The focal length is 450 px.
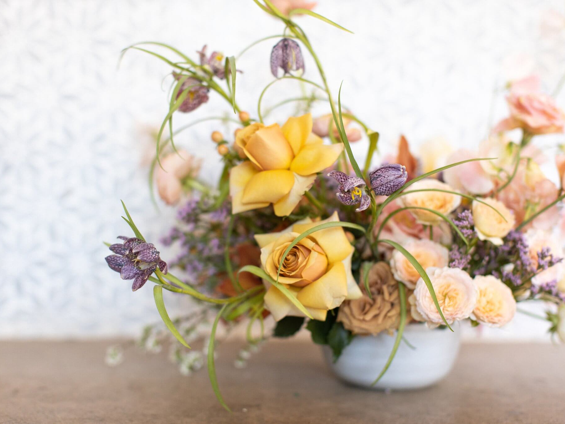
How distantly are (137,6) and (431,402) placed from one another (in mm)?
883

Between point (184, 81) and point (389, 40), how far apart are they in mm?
545

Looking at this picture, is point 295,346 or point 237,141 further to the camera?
point 295,346

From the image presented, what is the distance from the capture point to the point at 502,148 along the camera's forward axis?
59 cm

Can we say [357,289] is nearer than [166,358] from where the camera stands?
Yes

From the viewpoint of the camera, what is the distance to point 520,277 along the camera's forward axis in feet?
1.79

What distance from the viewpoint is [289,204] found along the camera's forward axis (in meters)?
0.49

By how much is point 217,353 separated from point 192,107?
49 centimetres

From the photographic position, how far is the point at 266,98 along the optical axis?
903mm

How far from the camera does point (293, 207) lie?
19.3 inches

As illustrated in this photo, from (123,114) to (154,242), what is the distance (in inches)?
10.5

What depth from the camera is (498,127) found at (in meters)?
0.66

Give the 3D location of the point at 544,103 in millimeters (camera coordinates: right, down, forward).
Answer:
(355, -147, 606)

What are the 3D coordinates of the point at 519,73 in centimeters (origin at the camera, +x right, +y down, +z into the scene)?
(37, -22, 70)

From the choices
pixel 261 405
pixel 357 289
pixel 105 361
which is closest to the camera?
pixel 357 289

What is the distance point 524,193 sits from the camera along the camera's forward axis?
577mm

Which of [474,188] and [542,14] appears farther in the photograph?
[542,14]

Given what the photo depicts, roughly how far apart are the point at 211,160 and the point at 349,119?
37 cm

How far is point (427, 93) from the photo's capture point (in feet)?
3.02

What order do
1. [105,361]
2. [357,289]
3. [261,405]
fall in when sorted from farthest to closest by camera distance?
[105,361], [261,405], [357,289]

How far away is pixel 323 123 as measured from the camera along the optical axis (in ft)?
2.00

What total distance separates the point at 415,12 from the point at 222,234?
24.0 inches

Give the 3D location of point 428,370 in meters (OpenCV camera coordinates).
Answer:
(0.20, 0.22, 0.61)
